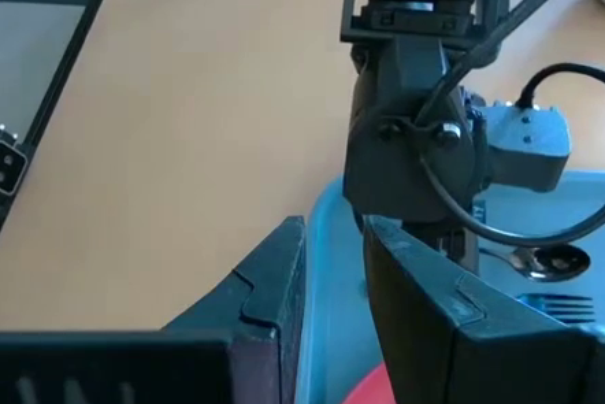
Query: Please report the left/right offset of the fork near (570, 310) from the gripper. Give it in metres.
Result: Something like 0.212 m right.
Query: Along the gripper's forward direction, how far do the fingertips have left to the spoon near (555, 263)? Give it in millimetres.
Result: About 218 mm.
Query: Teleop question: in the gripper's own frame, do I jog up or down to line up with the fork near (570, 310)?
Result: You'd move down.
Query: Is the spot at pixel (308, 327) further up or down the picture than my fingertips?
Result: The spot at pixel (308, 327) is further down in the picture.
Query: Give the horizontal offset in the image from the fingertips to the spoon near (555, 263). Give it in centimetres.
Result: I'd say 19.8 cm right.
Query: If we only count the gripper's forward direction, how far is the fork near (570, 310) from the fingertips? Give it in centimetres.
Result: Roughly 20.7 cm.
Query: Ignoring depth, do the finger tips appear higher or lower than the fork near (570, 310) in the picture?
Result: In the picture, the finger tips appear higher than the fork near (570, 310).
